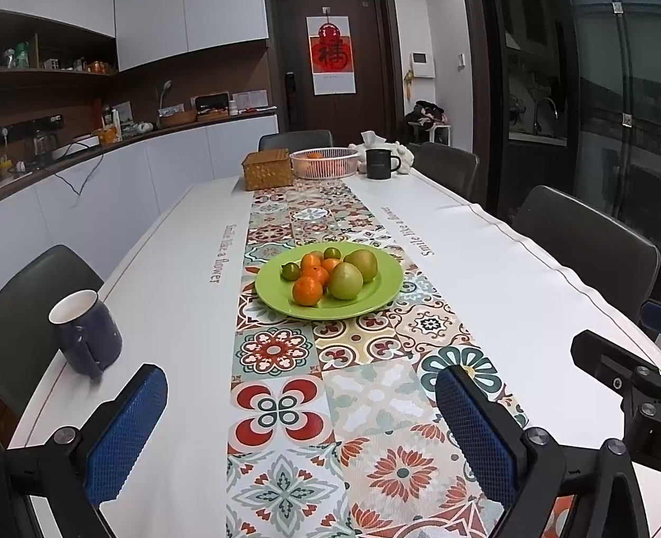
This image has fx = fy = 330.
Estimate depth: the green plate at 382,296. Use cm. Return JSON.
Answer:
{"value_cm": 42.6}
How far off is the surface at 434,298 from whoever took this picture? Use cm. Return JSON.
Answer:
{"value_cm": 44.7}
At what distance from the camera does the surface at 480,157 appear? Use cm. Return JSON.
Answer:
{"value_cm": 189.2}
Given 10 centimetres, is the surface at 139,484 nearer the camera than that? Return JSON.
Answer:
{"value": false}
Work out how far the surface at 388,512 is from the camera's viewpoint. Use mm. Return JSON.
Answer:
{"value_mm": 197}
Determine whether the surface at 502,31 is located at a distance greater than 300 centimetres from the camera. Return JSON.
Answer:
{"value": false}
